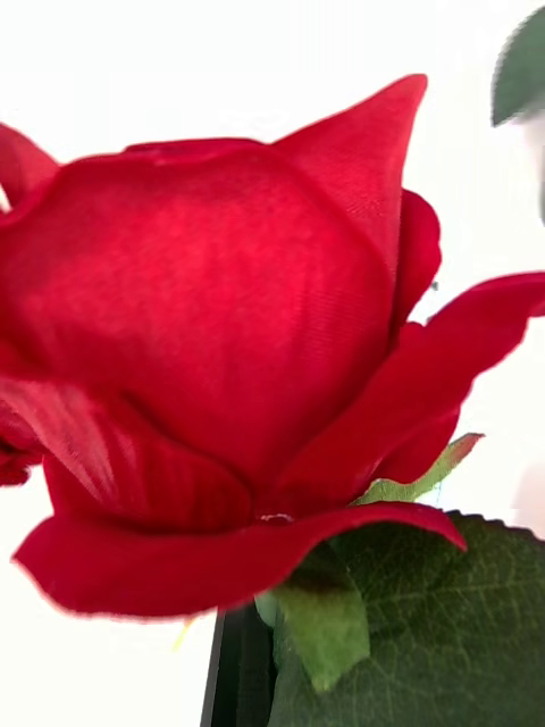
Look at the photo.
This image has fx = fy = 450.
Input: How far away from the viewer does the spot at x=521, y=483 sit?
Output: Close to 27.1 cm.
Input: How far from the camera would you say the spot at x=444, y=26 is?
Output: The camera is 22.5 cm from the spot at x=444, y=26.
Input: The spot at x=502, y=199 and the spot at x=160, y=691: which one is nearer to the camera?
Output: The spot at x=502, y=199 is the nearer one.
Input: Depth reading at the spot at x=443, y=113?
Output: It's roughly 23.3 cm from the lens.
